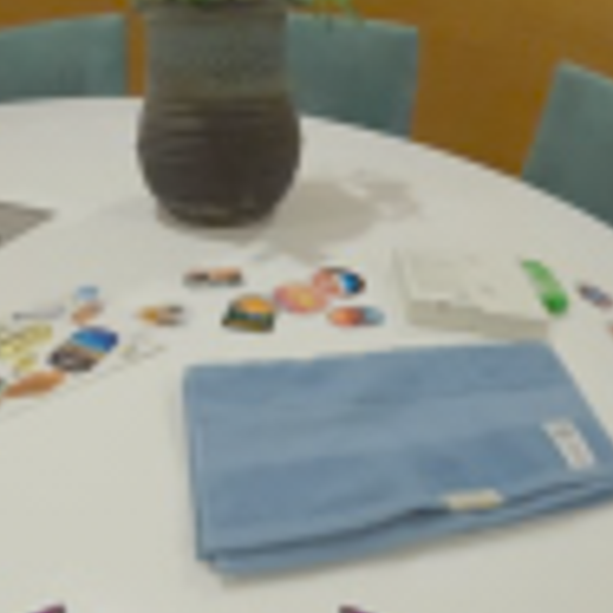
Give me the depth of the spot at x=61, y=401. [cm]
42.1
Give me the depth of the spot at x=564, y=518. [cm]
36.5
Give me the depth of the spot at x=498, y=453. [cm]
38.9
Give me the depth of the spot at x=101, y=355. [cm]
47.3
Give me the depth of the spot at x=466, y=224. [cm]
78.0
